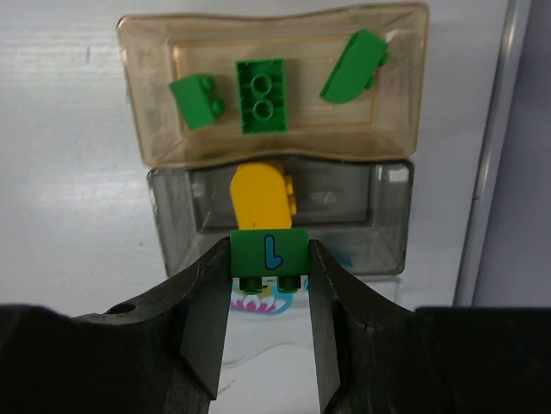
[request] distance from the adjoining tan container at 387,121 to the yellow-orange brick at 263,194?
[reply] 10.3cm
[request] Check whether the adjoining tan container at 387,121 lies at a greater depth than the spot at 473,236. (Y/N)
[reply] N
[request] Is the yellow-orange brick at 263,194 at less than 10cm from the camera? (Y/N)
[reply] N
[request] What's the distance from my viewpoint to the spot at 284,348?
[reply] 33.8cm
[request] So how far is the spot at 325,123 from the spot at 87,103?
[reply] 17.8cm
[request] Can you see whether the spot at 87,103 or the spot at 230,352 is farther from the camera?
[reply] The spot at 230,352
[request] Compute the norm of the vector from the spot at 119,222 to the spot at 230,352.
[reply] 16.8cm
